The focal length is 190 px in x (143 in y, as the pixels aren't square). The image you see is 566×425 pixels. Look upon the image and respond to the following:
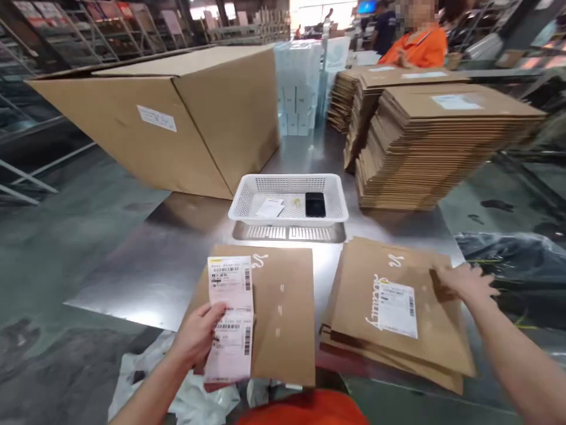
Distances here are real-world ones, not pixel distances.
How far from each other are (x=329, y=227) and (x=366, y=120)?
552mm

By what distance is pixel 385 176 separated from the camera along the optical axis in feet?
2.01

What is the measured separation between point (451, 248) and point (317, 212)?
1.555 feet

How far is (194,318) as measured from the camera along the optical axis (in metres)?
0.32

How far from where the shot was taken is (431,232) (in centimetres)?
68.0

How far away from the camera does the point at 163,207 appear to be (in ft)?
2.95

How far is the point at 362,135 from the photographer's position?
0.76 meters

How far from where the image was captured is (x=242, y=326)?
1.088 ft

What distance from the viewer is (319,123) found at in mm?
1518

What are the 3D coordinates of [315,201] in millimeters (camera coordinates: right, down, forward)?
(138, -60, 806)

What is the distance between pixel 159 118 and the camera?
50.6 cm

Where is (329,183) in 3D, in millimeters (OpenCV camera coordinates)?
(189, -156, 765)

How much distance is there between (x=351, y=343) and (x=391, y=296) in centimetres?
16.5

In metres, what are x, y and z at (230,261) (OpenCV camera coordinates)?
(-0.099, 0.124, 0.350)

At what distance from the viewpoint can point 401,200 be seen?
2.319 ft

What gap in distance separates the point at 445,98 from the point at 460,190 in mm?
1894
